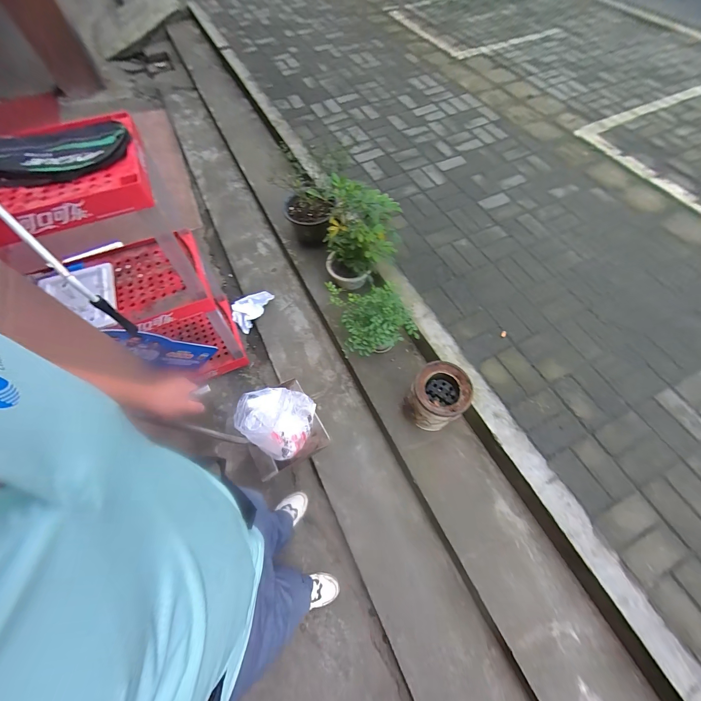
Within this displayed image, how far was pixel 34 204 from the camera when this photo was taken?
0.659 meters

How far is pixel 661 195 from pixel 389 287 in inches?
49.31

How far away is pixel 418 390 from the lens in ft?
3.327

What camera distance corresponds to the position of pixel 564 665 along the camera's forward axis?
84.1 centimetres

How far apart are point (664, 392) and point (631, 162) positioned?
3.607ft

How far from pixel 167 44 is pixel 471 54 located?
185.0 centimetres

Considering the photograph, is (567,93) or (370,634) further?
(567,93)

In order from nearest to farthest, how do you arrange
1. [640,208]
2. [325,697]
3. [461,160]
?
[325,697] < [640,208] < [461,160]

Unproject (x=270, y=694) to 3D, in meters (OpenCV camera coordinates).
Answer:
(-0.252, 1.077, 0.960)

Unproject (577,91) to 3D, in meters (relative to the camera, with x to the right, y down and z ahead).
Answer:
(1.260, -1.440, 1.699)

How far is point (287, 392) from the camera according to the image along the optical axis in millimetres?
1104

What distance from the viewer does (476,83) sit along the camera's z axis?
214.1 cm

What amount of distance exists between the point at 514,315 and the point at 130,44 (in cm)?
268.7

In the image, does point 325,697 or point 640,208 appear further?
point 640,208

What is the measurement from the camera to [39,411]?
0.247 metres

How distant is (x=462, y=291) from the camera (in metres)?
1.316

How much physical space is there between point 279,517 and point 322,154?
5.118ft

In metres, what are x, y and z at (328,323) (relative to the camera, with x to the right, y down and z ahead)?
(-0.103, -0.127, 1.427)

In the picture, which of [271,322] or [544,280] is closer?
[544,280]

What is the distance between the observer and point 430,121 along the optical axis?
1.980 metres

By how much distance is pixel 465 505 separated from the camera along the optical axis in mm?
1066

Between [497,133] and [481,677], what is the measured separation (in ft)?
8.201

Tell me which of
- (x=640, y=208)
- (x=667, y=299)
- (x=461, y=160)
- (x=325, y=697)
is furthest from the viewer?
(x=461, y=160)
